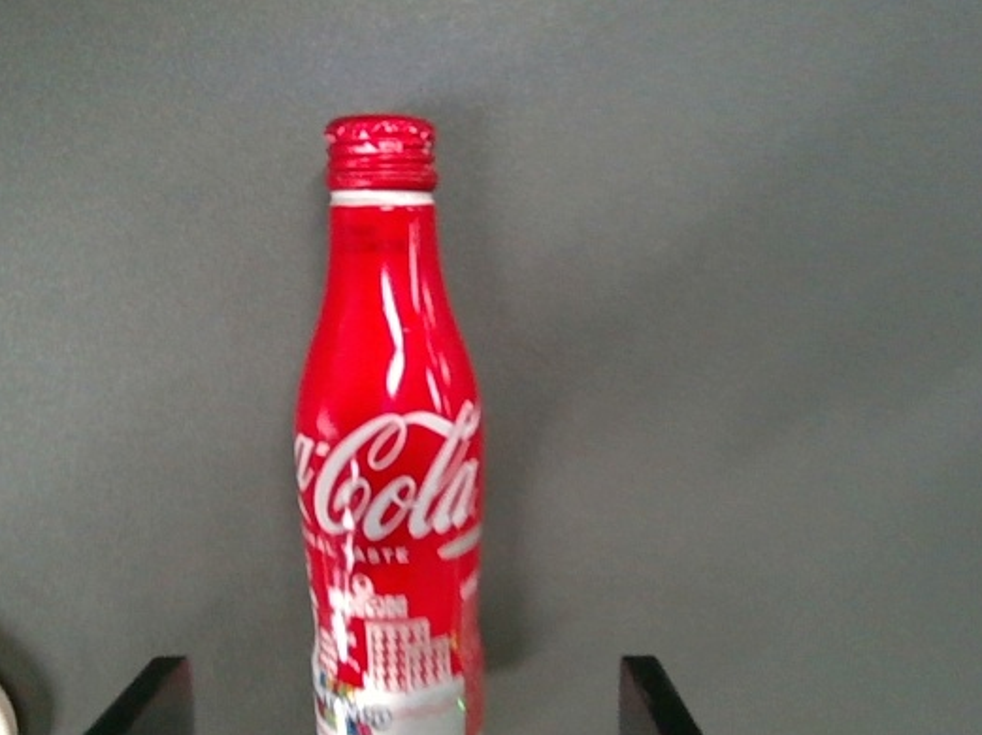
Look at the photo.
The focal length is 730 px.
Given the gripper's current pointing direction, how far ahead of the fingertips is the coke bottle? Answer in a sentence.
Along the gripper's pointing direction, the coke bottle lies ahead of the fingertips by 2.8 cm.
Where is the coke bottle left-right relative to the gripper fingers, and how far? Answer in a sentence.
Taken left-right from the claw, the coke bottle is located 0.3 cm left.
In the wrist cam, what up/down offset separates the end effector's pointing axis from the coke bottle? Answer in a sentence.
The gripper's vertical error to the coke bottle, expressed in its own frame, is 3.6 cm up.
